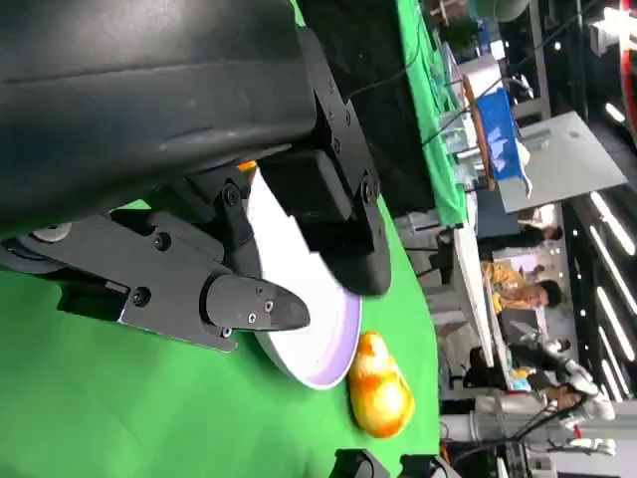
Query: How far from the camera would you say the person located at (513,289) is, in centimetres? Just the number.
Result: 271.9
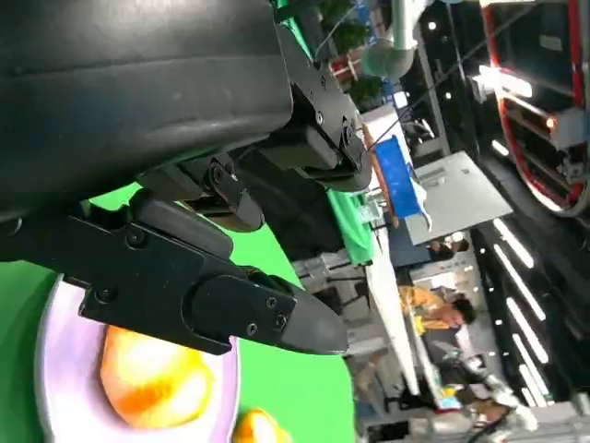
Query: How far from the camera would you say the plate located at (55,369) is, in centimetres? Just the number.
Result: 20.0
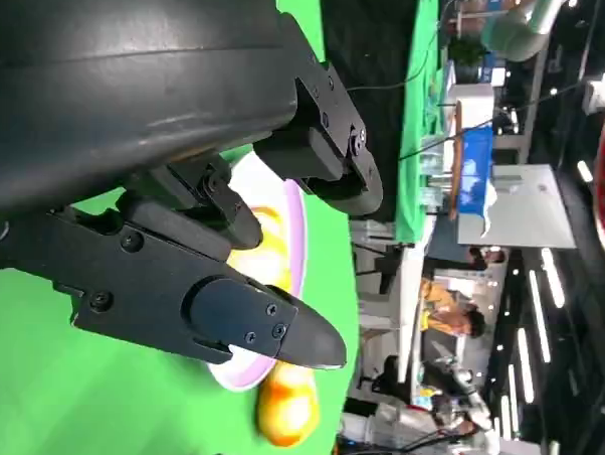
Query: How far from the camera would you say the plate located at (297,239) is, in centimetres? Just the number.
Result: 41.8
